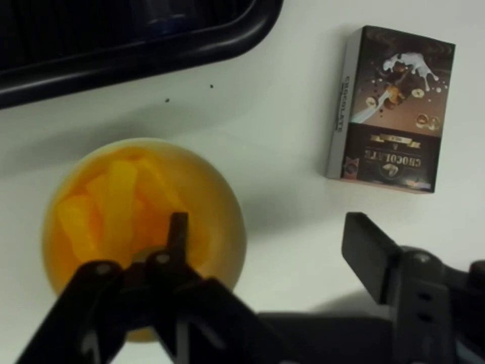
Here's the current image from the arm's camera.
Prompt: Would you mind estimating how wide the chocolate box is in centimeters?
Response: 5.2 cm.

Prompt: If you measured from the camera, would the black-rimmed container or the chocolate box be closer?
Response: The black-rimmed container.

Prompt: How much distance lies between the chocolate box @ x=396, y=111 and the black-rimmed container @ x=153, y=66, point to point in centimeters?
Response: 12.2 cm.

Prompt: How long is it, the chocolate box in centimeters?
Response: 7.7 cm.

